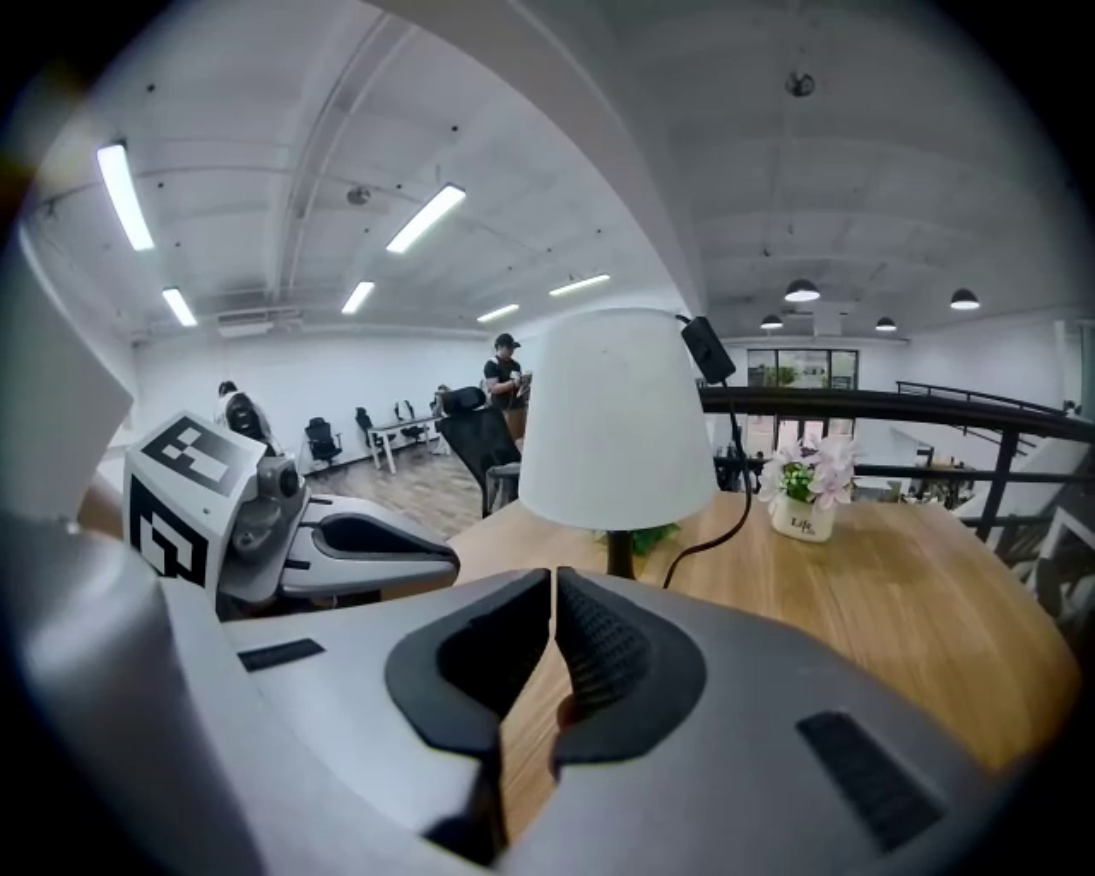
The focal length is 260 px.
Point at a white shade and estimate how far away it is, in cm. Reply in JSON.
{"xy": [618, 449], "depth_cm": 19.8}
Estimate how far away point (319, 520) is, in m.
0.13
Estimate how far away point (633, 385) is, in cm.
19.7
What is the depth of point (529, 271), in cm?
510.2
